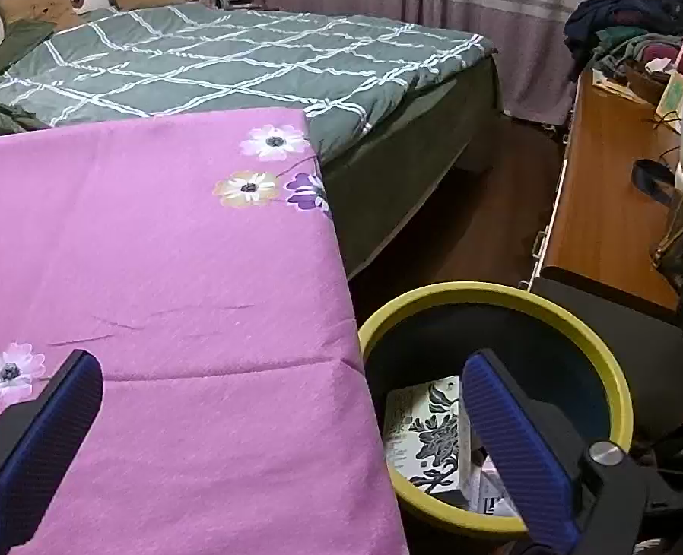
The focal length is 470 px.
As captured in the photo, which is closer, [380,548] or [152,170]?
[380,548]

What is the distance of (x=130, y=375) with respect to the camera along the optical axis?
255 millimetres

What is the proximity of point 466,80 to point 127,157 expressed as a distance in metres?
1.484

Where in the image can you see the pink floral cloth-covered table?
(103, 280)

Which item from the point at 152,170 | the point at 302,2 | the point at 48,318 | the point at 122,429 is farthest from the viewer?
the point at 302,2

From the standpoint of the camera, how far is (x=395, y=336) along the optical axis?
389 mm

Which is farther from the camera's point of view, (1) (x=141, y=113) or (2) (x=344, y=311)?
(1) (x=141, y=113)

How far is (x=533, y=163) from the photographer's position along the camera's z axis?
2.299m

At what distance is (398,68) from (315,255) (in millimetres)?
1205

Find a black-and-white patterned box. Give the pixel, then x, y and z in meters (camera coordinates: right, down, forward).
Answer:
(426, 436), at (0.072, 0.132, 0.370)

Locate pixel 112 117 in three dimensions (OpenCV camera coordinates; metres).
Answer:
(-0.574, -0.399, 1.027)

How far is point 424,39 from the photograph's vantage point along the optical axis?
1.779 m

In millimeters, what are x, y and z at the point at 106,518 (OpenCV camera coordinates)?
(-108, 121, 184)

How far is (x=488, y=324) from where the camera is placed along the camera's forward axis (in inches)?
16.17

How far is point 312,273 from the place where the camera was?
0.339 metres

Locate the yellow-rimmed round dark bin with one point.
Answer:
(593, 345)

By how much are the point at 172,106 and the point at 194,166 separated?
2.481 ft

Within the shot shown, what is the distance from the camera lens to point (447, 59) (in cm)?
155.0

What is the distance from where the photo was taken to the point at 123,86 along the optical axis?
49.67 inches

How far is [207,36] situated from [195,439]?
6.876ft
